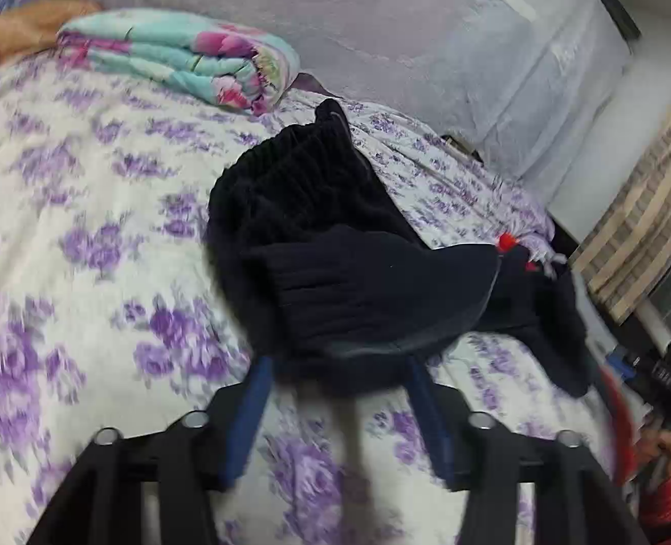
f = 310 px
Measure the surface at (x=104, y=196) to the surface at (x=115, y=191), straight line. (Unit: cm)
roughly 0.9 cm
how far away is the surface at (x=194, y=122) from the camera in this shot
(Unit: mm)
I'd estimate 304 mm.
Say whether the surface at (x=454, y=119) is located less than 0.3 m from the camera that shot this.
No.
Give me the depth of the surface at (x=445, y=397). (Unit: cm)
8.5 cm or so.
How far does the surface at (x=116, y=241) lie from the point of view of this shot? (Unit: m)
It's 0.137 m away.
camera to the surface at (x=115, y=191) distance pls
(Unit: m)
Estimated at 0.164 m.
